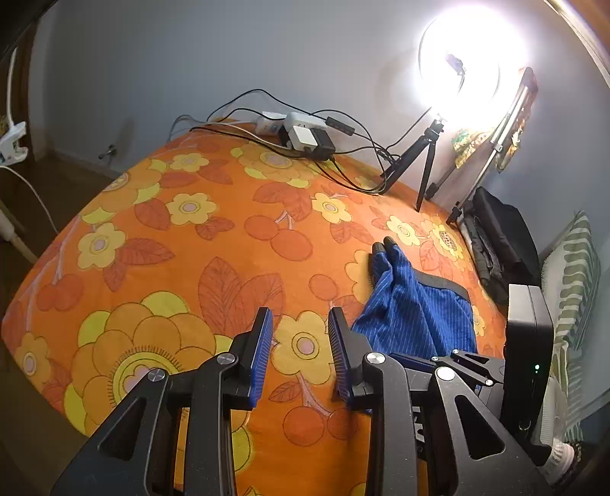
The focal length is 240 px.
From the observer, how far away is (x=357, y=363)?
76mm

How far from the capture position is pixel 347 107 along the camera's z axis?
0.46m

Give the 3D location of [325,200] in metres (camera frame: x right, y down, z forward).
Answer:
(0.039, -0.085, 0.366)

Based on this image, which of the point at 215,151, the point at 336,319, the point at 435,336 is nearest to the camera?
the point at 336,319

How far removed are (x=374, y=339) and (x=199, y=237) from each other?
0.21 meters

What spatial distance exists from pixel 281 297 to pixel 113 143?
90.0 cm

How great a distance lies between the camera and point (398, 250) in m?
0.27

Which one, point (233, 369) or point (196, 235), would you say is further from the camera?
point (196, 235)

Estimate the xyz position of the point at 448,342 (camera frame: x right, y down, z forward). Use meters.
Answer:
(0.184, 0.110, 0.237)

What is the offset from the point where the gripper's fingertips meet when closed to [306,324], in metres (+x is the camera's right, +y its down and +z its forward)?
(0.005, 0.031, 0.083)

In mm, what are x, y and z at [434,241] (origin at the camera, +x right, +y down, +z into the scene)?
(270, -25, 418)

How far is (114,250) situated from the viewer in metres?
0.19

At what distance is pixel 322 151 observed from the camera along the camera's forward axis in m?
0.44

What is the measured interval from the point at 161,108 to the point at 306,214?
1.946 feet

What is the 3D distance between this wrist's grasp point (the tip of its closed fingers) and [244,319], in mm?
86

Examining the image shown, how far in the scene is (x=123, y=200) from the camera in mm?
236

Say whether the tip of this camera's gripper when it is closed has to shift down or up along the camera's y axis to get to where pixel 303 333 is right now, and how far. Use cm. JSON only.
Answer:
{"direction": "down", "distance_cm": 3.8}

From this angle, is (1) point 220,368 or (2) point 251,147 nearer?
(1) point 220,368

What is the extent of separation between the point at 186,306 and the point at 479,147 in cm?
68.9

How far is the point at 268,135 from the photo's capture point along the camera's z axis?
465 millimetres

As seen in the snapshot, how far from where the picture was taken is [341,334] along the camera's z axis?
9.6cm

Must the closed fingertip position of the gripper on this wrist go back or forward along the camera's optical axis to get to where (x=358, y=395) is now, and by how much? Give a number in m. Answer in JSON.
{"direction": "back", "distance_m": 0.068}

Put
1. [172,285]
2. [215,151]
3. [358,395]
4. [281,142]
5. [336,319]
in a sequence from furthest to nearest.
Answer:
1. [281,142]
2. [215,151]
3. [172,285]
4. [336,319]
5. [358,395]

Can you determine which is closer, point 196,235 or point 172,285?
point 172,285

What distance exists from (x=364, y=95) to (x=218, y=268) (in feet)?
1.58

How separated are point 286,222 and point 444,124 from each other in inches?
15.27

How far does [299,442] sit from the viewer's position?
137 mm
